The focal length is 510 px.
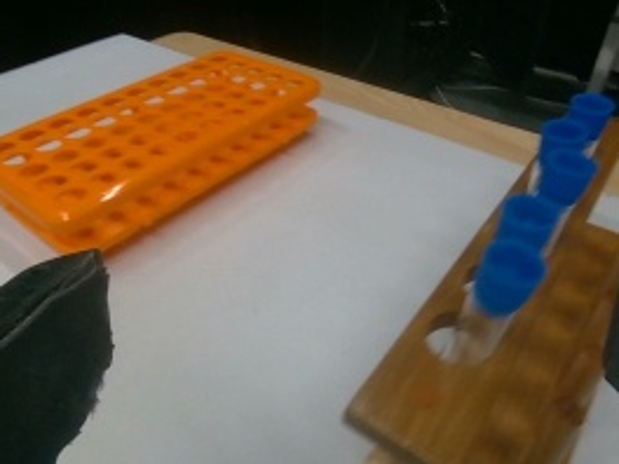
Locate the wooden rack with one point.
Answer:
(498, 392)

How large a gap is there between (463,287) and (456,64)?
2076 mm

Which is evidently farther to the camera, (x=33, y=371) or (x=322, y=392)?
(x=322, y=392)

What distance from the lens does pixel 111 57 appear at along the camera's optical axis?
0.608 m

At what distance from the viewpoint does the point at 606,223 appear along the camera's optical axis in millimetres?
348

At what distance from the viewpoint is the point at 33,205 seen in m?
0.294

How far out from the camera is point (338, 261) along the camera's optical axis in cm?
32.3

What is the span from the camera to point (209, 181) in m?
0.364

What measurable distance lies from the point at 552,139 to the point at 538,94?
1.982 meters

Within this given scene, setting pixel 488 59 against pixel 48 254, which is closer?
pixel 48 254

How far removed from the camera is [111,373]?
0.847ft

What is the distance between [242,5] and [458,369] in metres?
1.639

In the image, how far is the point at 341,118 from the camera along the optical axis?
0.473 metres

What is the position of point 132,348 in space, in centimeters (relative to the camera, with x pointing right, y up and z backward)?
(-9.5, -6.3, -27.1)

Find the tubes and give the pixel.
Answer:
(542, 207)

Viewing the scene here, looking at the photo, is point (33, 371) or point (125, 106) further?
point (125, 106)

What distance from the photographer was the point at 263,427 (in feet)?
0.769

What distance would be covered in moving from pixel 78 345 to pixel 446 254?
27.9 centimetres

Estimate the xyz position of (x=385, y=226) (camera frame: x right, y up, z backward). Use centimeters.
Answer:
(5.2, 0.4, -35.0)
